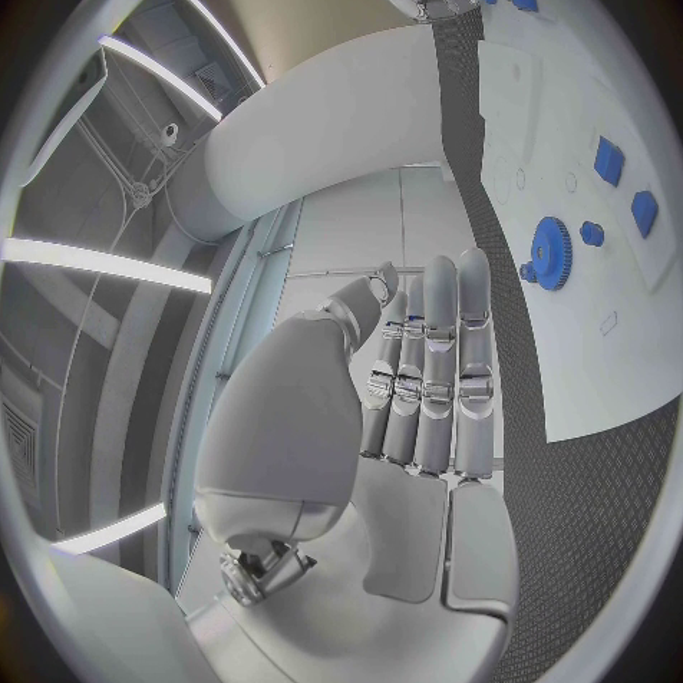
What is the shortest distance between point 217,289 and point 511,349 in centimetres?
208.4

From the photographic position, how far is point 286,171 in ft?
4.113

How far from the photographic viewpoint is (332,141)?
3.467ft

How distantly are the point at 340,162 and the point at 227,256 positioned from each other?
134.5cm

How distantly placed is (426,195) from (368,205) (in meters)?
0.472

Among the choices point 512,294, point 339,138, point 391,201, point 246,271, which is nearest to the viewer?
point 512,294

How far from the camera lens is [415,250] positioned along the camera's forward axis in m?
1.178

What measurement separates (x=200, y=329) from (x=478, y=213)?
1927 millimetres

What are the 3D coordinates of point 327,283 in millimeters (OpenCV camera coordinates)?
(-92, -315, 1295)

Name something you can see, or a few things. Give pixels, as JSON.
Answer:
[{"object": "gear", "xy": [548, 256]}]

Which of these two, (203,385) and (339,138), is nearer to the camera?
(339,138)

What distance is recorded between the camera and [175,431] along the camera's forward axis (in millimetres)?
1194

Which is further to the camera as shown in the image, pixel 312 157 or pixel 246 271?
pixel 246 271

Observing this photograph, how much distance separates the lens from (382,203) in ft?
4.554

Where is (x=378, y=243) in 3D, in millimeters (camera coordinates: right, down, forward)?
(252, -547, 1278)

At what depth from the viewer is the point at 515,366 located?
0.782 ft

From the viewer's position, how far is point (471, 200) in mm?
343

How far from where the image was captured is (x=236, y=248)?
1.852 meters
